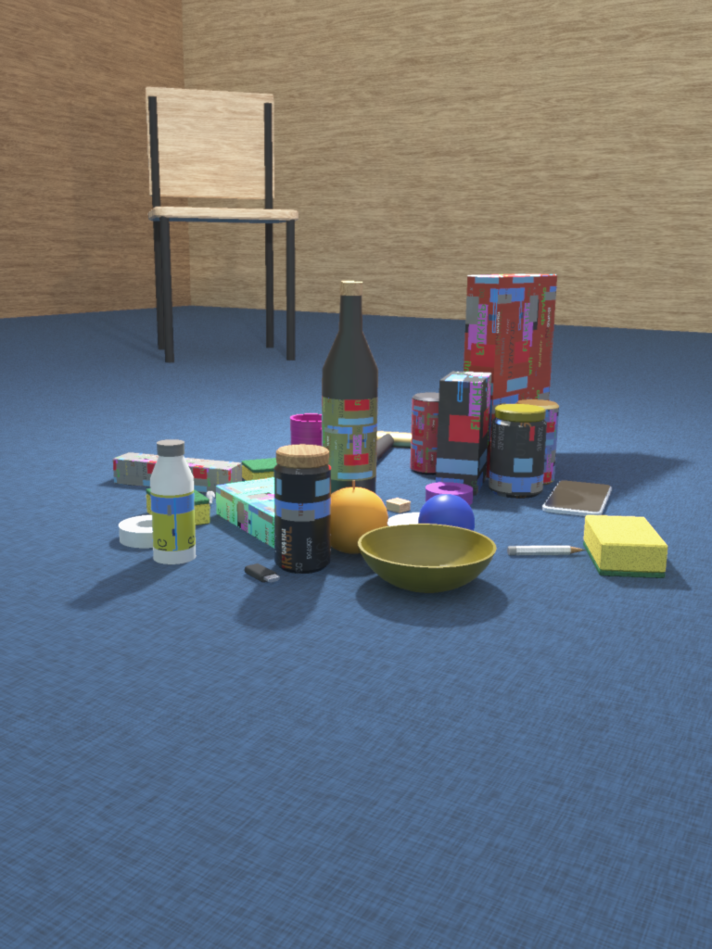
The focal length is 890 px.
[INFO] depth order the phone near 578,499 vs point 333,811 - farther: the phone near 578,499
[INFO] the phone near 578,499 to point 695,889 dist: 0.79 m
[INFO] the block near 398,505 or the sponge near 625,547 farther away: the block
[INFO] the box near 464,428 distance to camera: 1.27 m
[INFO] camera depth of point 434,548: 1.00 m
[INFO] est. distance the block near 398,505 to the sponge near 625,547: 0.33 m
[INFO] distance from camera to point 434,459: 1.40 m
